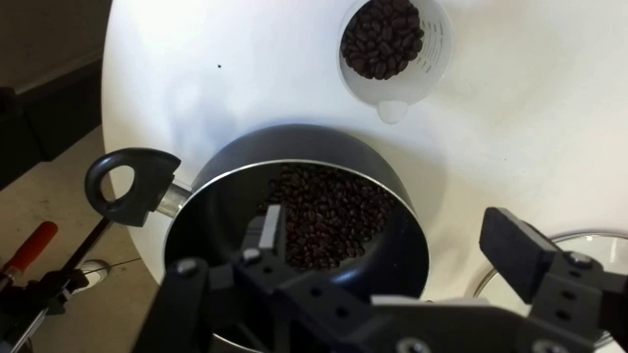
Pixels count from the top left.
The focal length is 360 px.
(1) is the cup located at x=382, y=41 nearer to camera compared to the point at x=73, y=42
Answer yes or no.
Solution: yes
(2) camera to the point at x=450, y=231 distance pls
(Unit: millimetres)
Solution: Looks like 446mm.
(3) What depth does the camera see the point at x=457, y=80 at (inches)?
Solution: 13.8in, roughly.
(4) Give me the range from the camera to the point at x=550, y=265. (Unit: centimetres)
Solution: Approximately 11.6cm.
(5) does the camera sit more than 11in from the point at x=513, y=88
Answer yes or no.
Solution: yes
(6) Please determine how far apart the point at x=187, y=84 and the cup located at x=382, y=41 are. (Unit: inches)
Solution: It comes to 7.3in.
